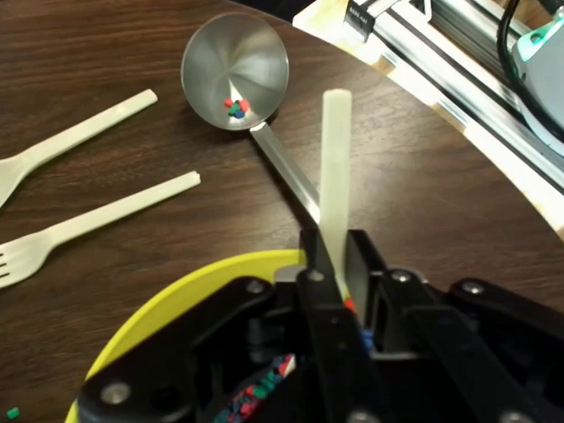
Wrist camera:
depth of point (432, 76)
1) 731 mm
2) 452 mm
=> 2) 452 mm
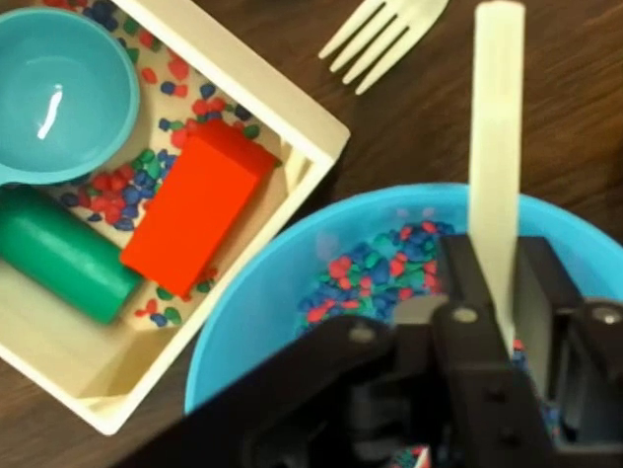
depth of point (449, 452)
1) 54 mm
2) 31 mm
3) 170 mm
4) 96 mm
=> 4) 96 mm
